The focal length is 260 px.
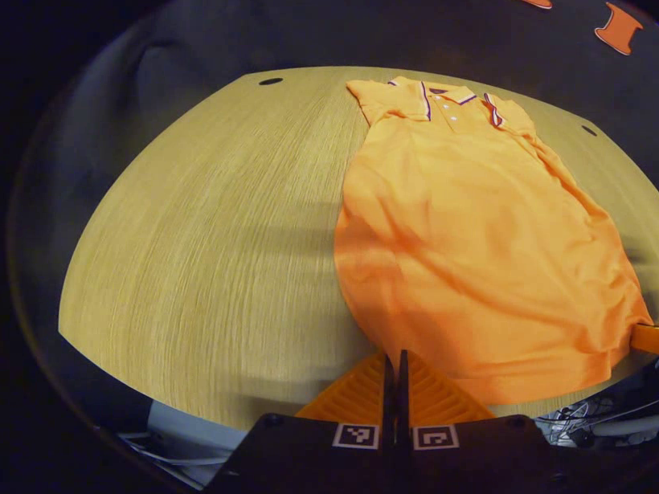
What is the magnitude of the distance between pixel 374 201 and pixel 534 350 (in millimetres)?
190

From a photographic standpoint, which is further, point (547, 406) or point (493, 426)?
point (547, 406)

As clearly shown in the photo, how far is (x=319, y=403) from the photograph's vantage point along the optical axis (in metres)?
0.092

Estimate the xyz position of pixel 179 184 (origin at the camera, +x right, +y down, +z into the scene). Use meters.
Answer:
(-0.197, -0.087, 0.280)

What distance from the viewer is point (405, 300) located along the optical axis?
16.5 cm

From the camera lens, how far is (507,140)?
0.915ft

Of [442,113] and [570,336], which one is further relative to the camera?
[442,113]

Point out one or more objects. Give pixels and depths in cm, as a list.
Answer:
- wooden table (202, 220): 23.6 cm
- orange polo shirt (476, 244): 18.3 cm

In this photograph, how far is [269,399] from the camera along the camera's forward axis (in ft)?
0.454

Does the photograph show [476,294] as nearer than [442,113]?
Yes

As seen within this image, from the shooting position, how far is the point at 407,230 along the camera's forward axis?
0.643ft

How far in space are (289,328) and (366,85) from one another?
18.29 inches

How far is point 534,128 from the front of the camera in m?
0.296

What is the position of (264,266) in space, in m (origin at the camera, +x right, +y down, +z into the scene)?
(-0.052, 0.017, 0.198)

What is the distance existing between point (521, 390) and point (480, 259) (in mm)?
122

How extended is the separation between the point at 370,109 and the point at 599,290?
388 mm

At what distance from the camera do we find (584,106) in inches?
15.11

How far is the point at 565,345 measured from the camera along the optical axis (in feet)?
0.392
